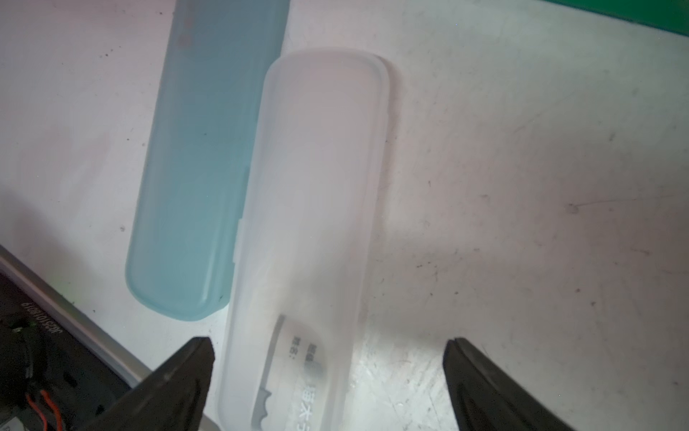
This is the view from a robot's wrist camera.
Prompt: Kindly provide the distance between pixel x=588, y=147 and pixel x=592, y=245. Report lengths in millimetres. No need to be exact. Use a full sentence.
Response: The Euclidean distance from pixel x=588, y=147 to pixel x=592, y=245 measures 46 mm.

Prompt: What's the depth of pixel x=588, y=147 in this frame (millimetres)? No need to be exact. Use a full sentence.
Response: The distance between the lens and pixel x=588, y=147 is 121 mm.

Prompt: Please report the distance between the lens and pixel x=592, y=245. Report lengths in millimetres. No need to be exact. Use a full sentence.
Response: The z-distance from the camera to pixel x=592, y=245 is 118 mm.

Prompt: depth from camera for pixel x=389, y=415
Report lengths in millimetres. No need to be exact. Use a full sentence.
Response: The range from the camera to pixel x=389, y=415 is 136 mm.

